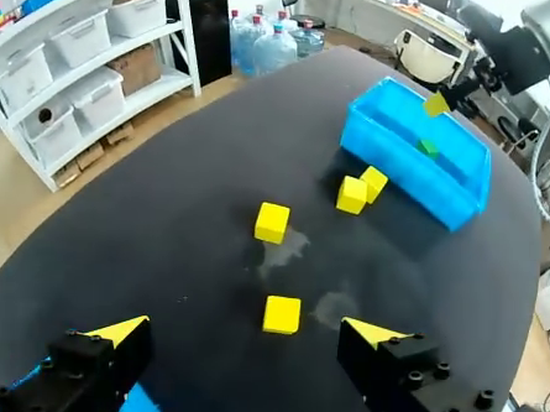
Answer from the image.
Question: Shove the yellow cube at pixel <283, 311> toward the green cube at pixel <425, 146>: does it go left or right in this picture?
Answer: right

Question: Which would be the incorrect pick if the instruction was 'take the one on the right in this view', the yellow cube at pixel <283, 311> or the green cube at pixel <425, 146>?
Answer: the yellow cube

